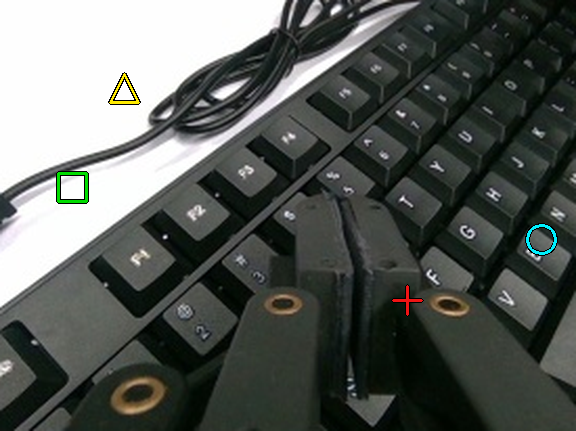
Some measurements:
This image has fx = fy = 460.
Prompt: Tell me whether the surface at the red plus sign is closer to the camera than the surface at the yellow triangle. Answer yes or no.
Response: Yes

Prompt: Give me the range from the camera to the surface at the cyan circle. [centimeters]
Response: 13.5 centimeters

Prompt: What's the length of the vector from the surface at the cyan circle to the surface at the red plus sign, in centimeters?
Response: 8.3 centimeters

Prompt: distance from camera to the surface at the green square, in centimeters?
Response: 14.7 centimeters

